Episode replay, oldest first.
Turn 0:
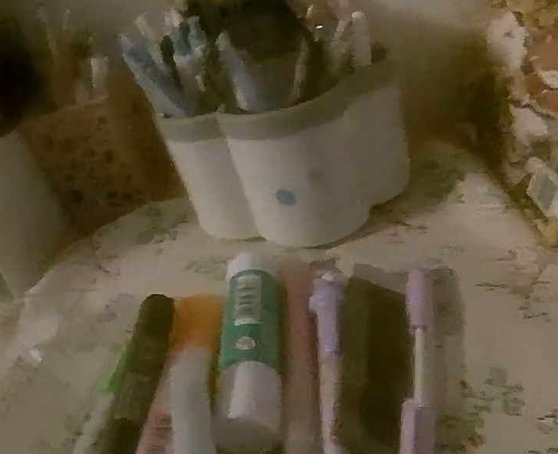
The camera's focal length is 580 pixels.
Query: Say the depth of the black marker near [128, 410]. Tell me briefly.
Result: Close to 23.6cm.
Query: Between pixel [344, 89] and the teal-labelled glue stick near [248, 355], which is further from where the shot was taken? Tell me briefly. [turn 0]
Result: The more distant is pixel [344, 89].
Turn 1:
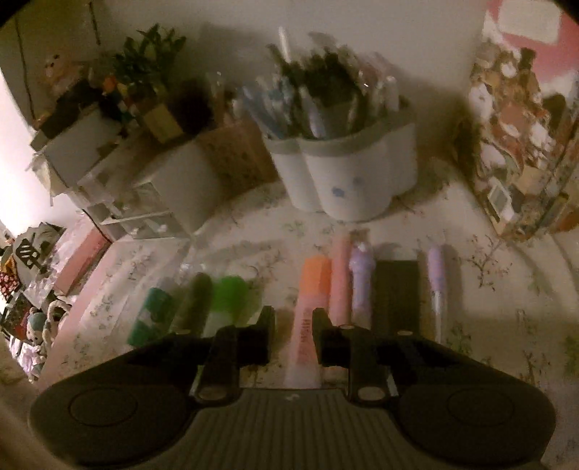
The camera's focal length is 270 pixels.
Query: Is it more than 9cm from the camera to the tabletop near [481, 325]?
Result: yep
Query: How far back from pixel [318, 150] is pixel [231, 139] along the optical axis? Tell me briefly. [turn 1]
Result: About 10.9cm.
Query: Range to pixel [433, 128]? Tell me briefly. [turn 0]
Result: That's 41.9cm.
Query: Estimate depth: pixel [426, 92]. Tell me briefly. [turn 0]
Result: Approximately 42.5cm.
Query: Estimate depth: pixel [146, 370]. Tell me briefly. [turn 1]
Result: Estimated at 5.9cm.
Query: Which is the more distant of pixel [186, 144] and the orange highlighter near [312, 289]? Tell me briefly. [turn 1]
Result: pixel [186, 144]
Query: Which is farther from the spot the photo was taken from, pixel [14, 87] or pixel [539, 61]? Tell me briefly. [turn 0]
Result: It's pixel [14, 87].
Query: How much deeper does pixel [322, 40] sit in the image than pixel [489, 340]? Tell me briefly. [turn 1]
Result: The gap is 10.3cm.
